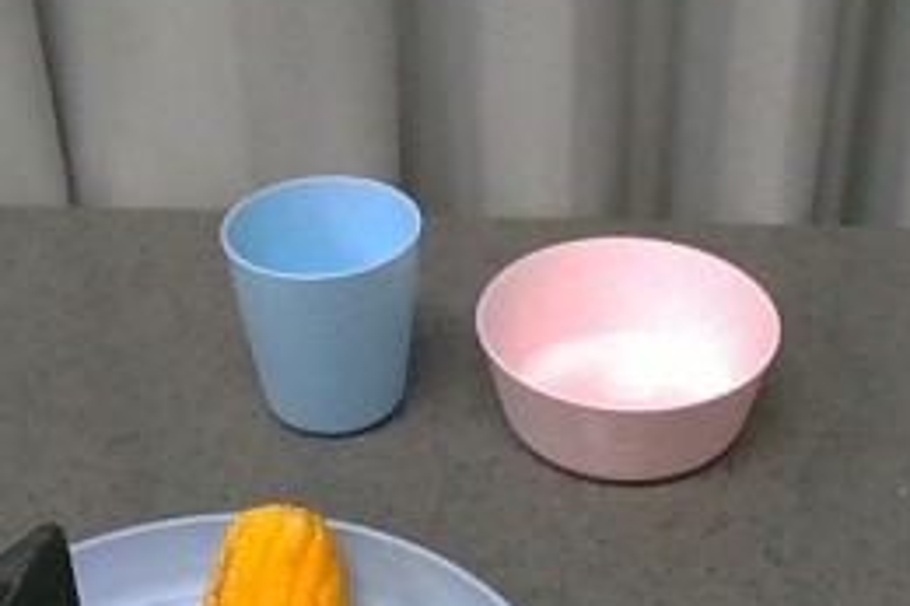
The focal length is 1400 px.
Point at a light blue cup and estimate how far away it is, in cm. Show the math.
Position in the image: (337, 352)
Edges: (322, 176), (322, 432)
Size in pixels = 432 - 176 = 256 px
Physical size ~ 10.6 cm
Depth = focal length * physical size / size in pixels = 1400 * 10.6 / 256 = 58.0 cm
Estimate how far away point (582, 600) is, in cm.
48.3
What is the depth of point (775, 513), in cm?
52.0
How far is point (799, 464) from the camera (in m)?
0.544
